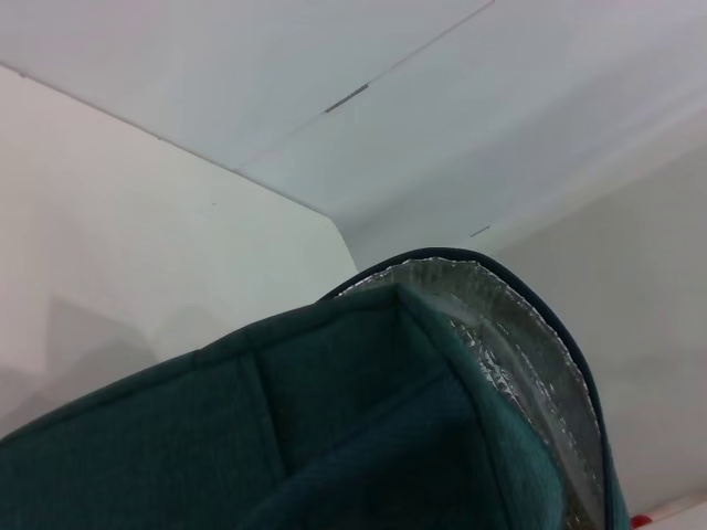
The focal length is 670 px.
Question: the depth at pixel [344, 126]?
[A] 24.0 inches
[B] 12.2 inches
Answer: [A] 24.0 inches

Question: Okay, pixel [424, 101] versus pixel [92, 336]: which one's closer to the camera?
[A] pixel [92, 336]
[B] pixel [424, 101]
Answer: [A] pixel [92, 336]

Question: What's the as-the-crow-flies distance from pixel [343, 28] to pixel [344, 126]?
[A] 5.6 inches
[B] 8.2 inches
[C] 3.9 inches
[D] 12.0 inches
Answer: [A] 5.6 inches

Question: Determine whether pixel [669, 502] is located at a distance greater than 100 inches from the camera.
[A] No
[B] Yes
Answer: [A] No

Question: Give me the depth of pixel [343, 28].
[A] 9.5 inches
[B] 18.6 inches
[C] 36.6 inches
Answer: [B] 18.6 inches

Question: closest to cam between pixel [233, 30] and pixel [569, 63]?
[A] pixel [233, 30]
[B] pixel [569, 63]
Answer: [A] pixel [233, 30]

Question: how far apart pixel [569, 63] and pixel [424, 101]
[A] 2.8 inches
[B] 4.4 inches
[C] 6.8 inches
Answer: [C] 6.8 inches

